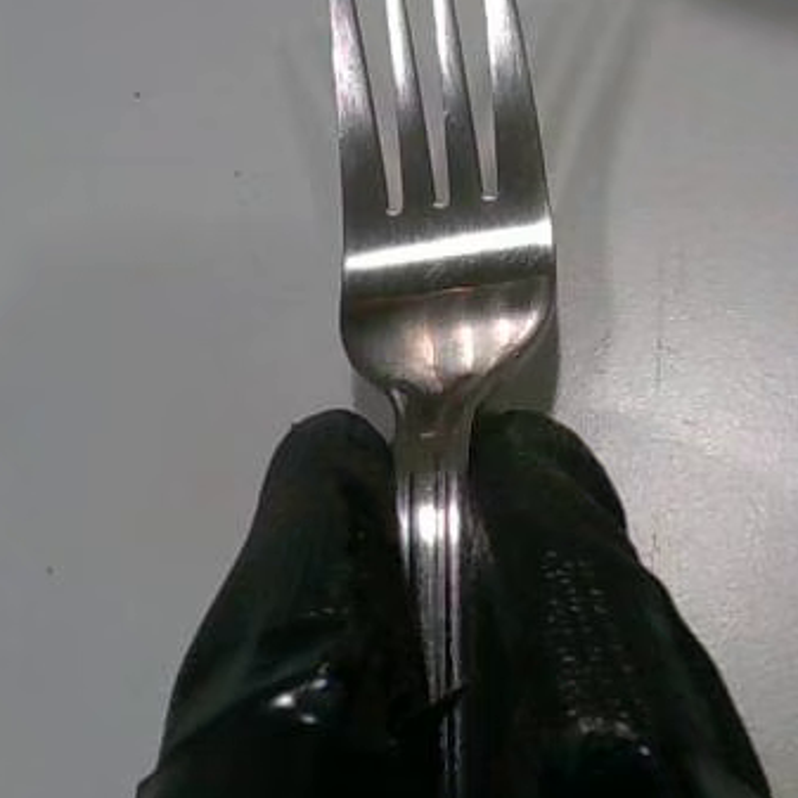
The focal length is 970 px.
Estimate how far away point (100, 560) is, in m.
0.121
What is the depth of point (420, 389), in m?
0.104
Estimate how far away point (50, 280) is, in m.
0.148
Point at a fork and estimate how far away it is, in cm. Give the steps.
Position in the image: (446, 311)
Edge pixels: (342, 289), (553, 282)
Size in the image = sqrt((553 - 342)^2 + (289 - 282)^2) = 211 px
Real size ≈ 2.4 cm
Depth = focal length * real size / size in the image = 970 * 2.4 / 211 = 11.0 cm
